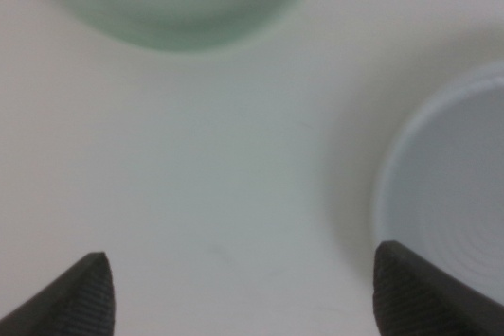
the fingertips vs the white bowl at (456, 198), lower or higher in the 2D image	lower
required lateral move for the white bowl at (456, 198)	right
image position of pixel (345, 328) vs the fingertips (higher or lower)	lower
